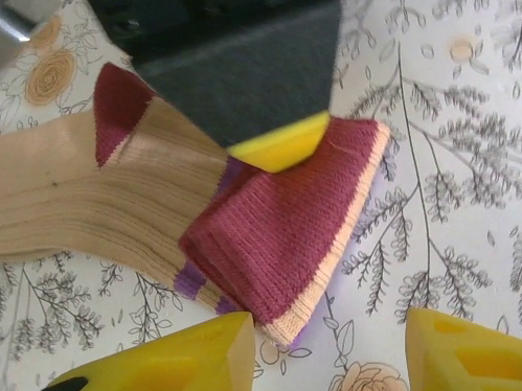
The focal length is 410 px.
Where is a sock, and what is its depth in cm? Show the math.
Pixel: (270, 238)
Opposite edges: (231, 296), (370, 120)
Apparent span = sqrt((370 - 231)^2 + (296 - 120)^2) = 224 px
Physical span: about 8.1 cm
Depth = focal length * physical span / apparent span = 410 * 8.1 / 224 = 14.8 cm
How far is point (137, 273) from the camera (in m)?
0.183
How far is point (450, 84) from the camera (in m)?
0.165
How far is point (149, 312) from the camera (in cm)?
17.5
